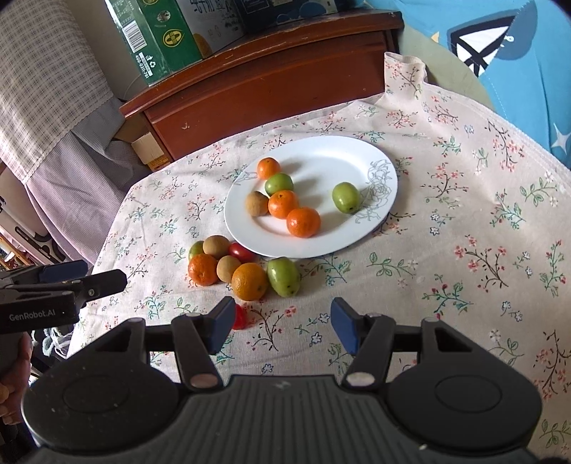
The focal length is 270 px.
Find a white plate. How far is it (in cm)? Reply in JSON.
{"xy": [318, 163], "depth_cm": 33.5}
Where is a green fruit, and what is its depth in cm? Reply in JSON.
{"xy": [284, 276], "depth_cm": 22.2}
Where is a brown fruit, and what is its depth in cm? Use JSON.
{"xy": [228, 265], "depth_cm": 25.3}
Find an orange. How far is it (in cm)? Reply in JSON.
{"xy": [250, 282], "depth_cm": 23.0}
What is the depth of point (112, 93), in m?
0.589
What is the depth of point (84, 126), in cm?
46.8
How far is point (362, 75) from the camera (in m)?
0.361
